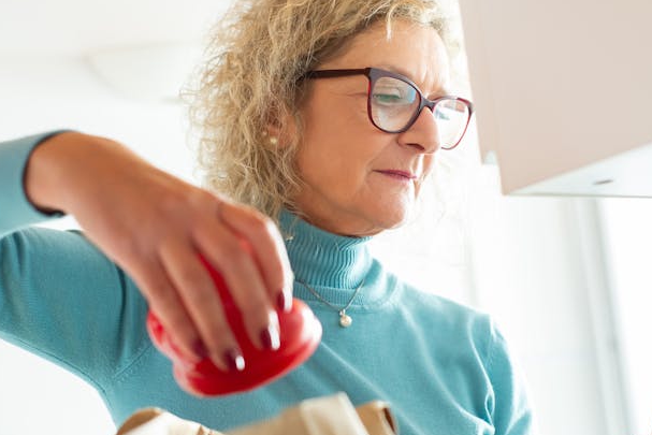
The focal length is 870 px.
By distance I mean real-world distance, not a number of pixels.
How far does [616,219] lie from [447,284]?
19.3 inches

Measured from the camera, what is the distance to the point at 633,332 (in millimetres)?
1959

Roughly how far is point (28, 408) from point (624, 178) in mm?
1995

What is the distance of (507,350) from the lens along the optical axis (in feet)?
3.49

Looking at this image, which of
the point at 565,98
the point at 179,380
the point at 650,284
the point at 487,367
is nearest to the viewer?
the point at 179,380

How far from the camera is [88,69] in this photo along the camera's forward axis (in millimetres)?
2219

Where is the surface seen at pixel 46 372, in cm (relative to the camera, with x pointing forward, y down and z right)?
(228, 40, -72)

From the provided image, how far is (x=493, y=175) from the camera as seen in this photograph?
2.30 metres

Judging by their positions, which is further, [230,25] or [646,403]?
[646,403]

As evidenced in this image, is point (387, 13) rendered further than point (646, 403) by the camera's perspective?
No

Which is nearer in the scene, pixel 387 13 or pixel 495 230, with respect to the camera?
pixel 387 13

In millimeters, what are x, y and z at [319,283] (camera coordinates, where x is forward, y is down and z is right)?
(1044, 78, -8)

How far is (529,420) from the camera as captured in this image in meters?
1.06

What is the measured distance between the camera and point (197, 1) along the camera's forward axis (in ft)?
6.54

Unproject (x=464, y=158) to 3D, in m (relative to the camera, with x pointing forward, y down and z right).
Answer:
(1.38, -0.09, 0.22)

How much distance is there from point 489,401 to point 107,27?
56.3 inches

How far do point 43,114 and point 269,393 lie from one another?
164 centimetres

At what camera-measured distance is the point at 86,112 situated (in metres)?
2.33

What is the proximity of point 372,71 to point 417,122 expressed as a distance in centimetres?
8

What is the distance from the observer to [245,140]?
1.11m

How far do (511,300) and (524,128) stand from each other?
165 cm

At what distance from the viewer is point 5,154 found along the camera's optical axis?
497mm

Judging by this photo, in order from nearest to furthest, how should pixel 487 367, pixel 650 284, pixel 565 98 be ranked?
pixel 565 98 < pixel 487 367 < pixel 650 284
